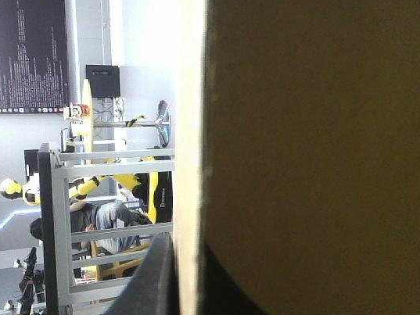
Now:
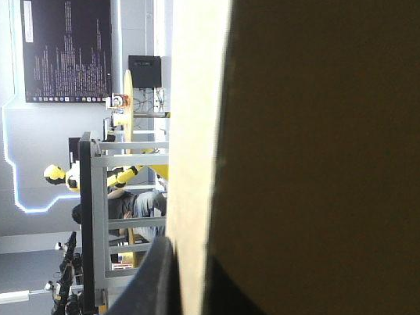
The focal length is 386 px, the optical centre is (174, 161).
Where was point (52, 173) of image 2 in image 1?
[8, 187]
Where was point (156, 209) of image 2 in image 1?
[118, 219]
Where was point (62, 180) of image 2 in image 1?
[19, 194]
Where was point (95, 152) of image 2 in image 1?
[55, 164]
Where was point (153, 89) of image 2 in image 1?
[112, 99]
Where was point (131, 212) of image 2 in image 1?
[92, 225]
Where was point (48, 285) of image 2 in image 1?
[7, 305]
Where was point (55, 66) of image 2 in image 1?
[9, 76]
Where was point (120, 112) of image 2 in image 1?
[79, 123]
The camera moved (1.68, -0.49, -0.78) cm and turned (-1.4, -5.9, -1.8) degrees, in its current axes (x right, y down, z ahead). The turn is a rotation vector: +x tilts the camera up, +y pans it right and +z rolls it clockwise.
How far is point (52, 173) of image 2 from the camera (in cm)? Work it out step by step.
Match in image 1: (8, 187)
Lens distortion: small
Corrected for the turn = (8, 187) rotated by (1.4, 5.9, 1.8) degrees = (53, 172)
Parallax in x = 53 - 52 = 1 px, too small to triangulate
Depth ~ 351.4 cm
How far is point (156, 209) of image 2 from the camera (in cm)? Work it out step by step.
Match in image 1: (118, 219)
Lens distortion: small
Corrected for the turn = (118, 219) rotated by (1.4, 5.9, 1.8) degrees = (157, 208)
Parallax in x = 157 - 156 = 1 px, too small to triangulate
Depth ~ 377.1 cm
